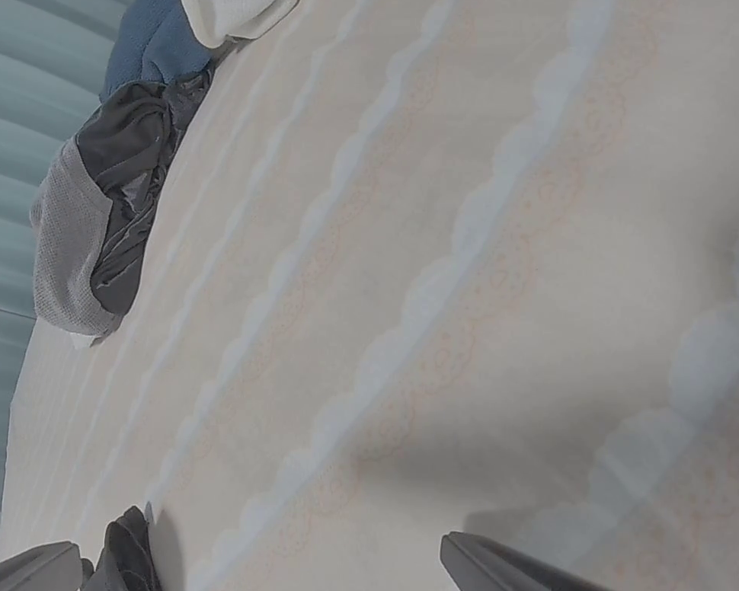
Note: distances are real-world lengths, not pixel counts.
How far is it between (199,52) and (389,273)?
1.147 ft

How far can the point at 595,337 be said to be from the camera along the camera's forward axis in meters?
0.10

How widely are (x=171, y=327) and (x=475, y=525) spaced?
0.23m

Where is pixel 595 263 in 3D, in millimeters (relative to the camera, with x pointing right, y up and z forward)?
(60, 9, 104)

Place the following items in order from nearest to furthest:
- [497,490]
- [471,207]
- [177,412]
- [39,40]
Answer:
[497,490] → [471,207] → [177,412] → [39,40]

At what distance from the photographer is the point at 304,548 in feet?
0.41

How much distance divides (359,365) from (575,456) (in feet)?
0.25

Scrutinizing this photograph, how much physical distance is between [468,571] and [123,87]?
47.0cm

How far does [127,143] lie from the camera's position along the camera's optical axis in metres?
0.34

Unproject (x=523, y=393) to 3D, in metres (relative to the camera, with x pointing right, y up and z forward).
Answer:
(0.042, -0.025, 0.105)

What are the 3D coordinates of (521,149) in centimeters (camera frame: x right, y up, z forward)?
(5.0, 4.6, 12.7)

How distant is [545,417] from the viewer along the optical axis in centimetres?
9.9

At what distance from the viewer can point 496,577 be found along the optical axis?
6.9cm

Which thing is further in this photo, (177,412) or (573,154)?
(177,412)

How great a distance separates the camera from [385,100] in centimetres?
17.8

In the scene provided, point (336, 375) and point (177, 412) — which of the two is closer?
point (336, 375)

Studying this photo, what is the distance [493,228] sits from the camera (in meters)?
0.13

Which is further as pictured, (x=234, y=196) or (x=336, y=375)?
(x=234, y=196)

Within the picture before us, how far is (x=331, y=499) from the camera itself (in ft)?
0.42

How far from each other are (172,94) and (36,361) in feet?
2.86

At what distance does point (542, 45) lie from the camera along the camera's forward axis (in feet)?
0.43

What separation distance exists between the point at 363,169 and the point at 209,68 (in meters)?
0.32

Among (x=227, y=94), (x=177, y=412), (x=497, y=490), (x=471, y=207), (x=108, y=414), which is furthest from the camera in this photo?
(x=227, y=94)
